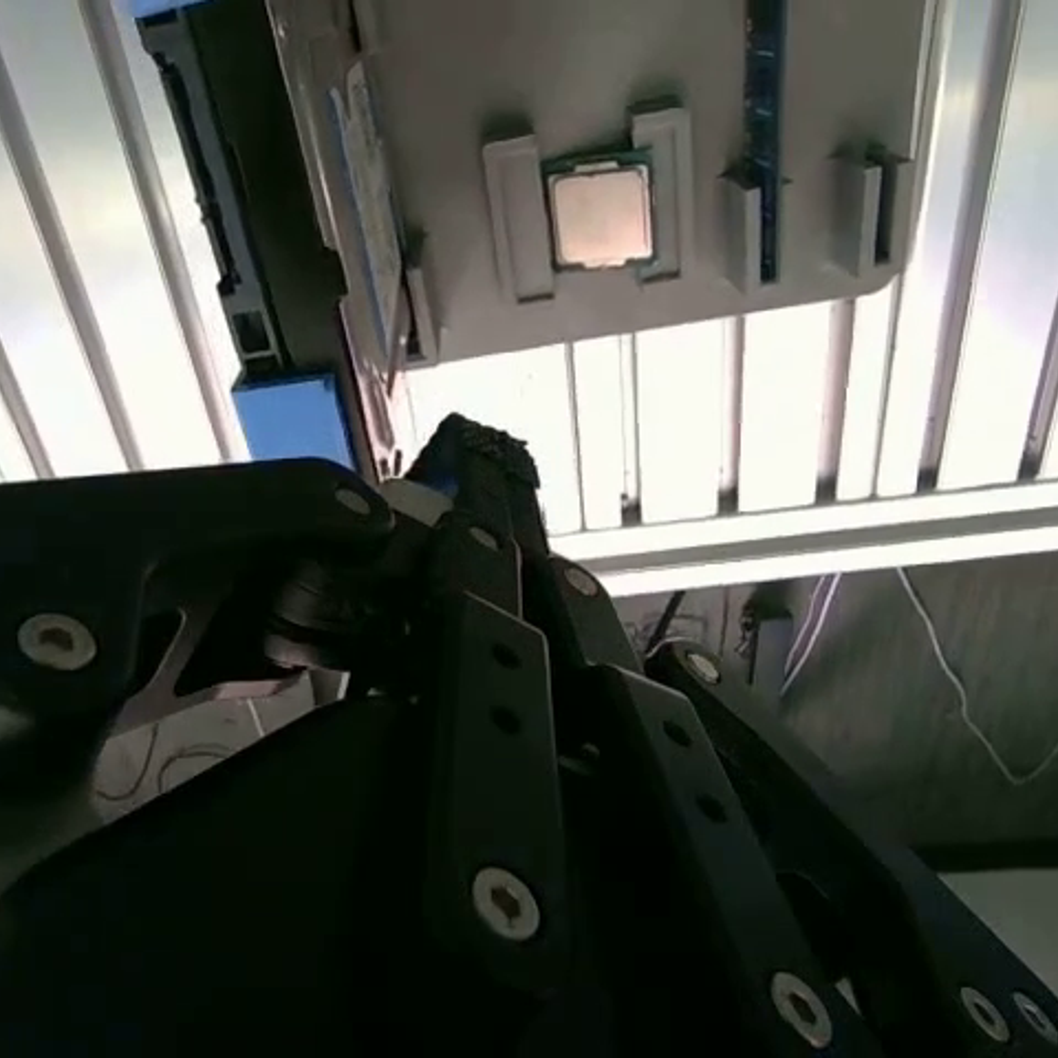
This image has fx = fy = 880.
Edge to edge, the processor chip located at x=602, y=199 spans 0.032 m.
